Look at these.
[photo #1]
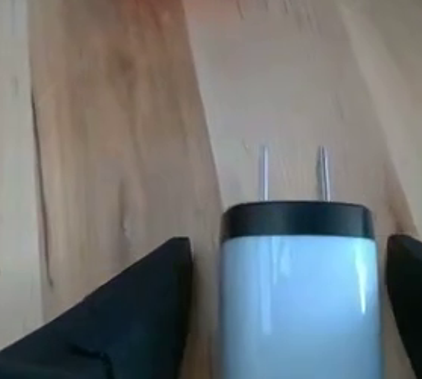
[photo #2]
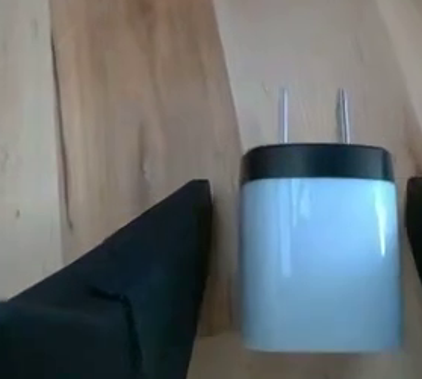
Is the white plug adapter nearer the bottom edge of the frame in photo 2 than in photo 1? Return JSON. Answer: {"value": "no"}
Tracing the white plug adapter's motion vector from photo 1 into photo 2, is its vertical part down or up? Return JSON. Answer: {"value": "up"}
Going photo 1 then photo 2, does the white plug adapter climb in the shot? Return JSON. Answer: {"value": "yes"}
